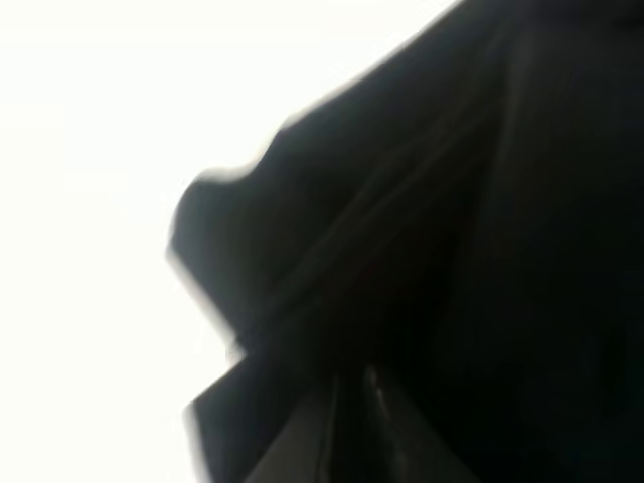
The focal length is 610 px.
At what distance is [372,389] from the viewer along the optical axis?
10.9cm

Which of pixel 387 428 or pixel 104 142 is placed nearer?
pixel 387 428

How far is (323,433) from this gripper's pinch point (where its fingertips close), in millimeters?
30

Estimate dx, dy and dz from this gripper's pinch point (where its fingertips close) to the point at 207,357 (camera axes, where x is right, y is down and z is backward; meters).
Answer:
(-0.040, 0.004, -0.064)

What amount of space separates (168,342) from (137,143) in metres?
0.073

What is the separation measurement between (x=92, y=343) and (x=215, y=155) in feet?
0.241

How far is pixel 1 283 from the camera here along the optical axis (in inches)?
8.27

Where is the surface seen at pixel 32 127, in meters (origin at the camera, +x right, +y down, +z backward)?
(-0.108, -0.043, -0.226)

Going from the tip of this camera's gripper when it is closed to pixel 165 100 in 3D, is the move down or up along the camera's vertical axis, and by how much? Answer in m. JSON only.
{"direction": "up", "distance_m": 0.082}

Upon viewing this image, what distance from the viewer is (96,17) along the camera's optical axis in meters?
0.236

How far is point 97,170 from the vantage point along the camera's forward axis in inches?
8.53

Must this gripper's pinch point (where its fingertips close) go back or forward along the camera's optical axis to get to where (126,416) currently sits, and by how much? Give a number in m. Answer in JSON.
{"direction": "forward", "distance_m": 0.064}

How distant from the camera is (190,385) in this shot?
0.186 m

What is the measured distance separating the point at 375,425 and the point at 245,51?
0.518ft

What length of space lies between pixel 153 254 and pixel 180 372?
41 mm

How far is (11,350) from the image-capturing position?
0.663ft

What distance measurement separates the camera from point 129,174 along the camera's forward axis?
8.41 inches

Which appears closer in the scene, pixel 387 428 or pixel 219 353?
pixel 387 428

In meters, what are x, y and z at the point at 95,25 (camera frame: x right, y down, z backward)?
(-0.089, -0.084, -0.235)

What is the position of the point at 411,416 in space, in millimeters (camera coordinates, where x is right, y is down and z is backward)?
(13, 28, -99)

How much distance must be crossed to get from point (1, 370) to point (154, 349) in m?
0.053

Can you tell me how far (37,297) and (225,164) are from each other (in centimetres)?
7.7

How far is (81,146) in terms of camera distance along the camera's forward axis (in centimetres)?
22.1

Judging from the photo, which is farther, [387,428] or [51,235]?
[51,235]

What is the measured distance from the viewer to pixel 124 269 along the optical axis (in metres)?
0.203
